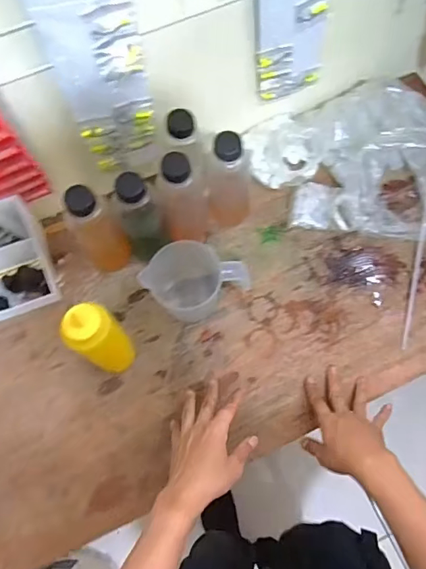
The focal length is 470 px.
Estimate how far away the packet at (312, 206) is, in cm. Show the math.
Opposite edges: (289, 218), (341, 218)
Actual size ≈ 8.8 cm
Apparent size = 341 - 289 = 52 px
Depth = focal length * actual size / apparent size = 470 * 8.8 / 52 = 79.5 cm
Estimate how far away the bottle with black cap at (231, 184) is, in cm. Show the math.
Opposite edges: (225, 130), (230, 227)
Actual size ≈ 14.5 cm
Apparent size = sqrt((230 - 225)^2 + (227 - 130)^2) = 97 px
Depth = focal length * actual size / apparent size = 470 * 14.5 / 97 = 70.3 cm
